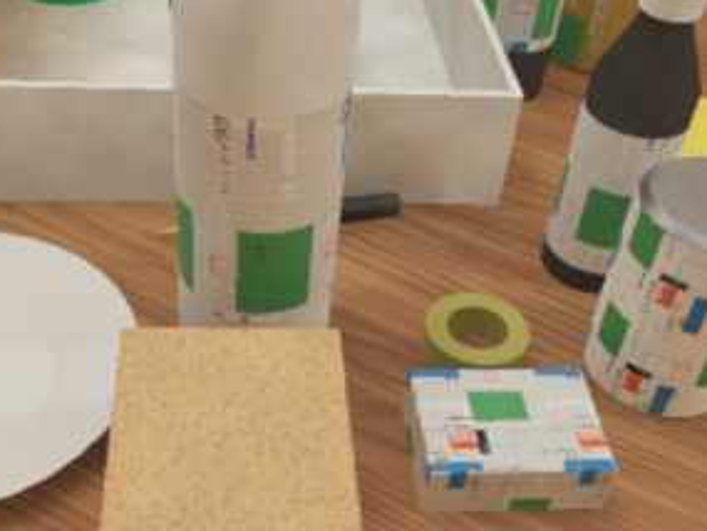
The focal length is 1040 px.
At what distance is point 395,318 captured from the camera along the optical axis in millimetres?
556

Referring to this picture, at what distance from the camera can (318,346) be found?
43.0 cm

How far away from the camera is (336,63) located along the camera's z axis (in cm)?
41.5

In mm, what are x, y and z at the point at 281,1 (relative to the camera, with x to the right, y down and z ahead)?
(-27, -97, 390)

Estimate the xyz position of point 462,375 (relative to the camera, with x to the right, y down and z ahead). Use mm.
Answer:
(51, 52, 486)

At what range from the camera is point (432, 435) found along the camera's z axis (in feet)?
1.494

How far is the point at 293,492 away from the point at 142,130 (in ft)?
0.925

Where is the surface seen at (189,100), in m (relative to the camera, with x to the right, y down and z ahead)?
(-0.066, -0.066, 0.424)

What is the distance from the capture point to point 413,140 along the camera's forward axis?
60.8 centimetres

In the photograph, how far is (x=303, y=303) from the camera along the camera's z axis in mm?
488

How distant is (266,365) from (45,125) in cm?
23.8

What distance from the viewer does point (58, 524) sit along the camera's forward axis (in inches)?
17.09

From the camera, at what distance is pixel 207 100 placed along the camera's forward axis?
0.417 meters

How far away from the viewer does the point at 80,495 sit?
0.447 m
